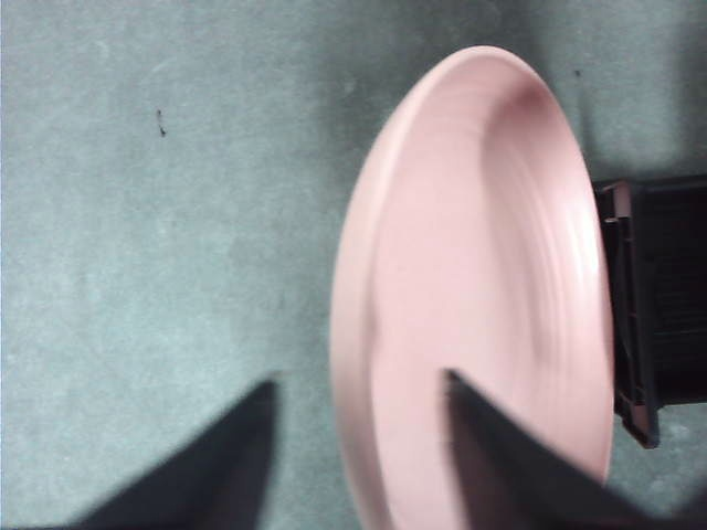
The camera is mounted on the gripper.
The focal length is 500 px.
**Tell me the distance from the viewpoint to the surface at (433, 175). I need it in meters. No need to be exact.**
0.18 m

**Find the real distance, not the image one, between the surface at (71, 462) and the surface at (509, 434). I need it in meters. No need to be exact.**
0.31 m

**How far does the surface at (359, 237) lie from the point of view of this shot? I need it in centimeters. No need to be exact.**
12 cm

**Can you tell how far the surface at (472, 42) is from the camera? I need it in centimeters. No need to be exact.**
27 cm

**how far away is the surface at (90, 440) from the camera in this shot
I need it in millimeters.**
308 mm

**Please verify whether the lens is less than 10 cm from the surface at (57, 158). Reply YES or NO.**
NO

